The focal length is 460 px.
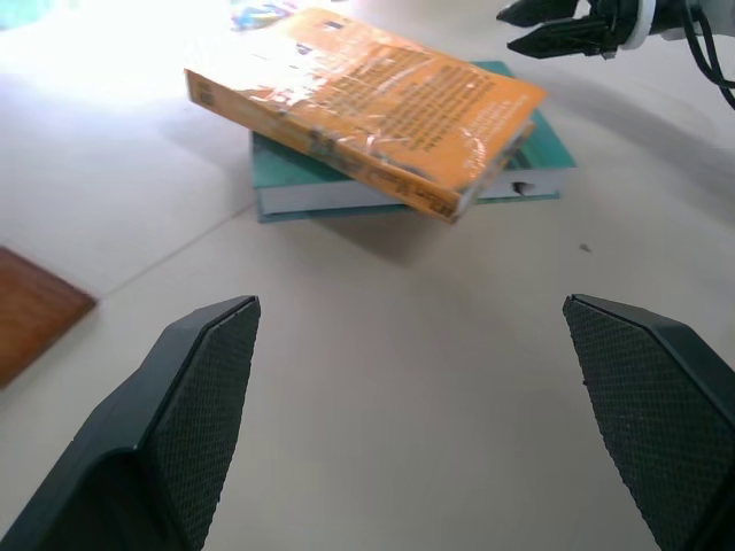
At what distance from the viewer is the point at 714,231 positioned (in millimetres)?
333

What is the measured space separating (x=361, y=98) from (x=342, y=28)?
110mm

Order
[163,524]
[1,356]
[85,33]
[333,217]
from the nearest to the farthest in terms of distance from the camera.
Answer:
[163,524]
[1,356]
[333,217]
[85,33]

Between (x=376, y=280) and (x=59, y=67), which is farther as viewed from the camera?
(x=59, y=67)

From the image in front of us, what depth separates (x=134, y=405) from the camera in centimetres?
6.1

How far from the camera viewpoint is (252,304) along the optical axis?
92 millimetres

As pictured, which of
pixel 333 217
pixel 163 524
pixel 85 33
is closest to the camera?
pixel 163 524

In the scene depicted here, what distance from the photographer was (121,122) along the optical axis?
1.183ft

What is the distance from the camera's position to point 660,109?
429mm

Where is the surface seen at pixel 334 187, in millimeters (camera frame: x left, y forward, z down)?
(22, 301, -60)

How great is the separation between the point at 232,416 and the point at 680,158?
0.440 m

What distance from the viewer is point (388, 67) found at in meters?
0.339

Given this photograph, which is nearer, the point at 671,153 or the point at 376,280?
the point at 376,280

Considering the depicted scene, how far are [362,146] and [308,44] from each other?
139 millimetres

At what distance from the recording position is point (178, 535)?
0.205 ft

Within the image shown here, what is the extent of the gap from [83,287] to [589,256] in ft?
1.057

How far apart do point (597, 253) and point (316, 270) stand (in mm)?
193

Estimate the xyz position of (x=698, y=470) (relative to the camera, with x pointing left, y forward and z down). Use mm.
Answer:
(-46, 61, 27)

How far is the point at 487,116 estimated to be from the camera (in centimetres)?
31.2

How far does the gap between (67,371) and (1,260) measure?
0.297ft

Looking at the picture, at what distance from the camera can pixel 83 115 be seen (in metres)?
0.365

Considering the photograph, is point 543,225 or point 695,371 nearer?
point 695,371

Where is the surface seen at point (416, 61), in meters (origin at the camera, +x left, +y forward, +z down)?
(-0.038, 0.349, -0.168)
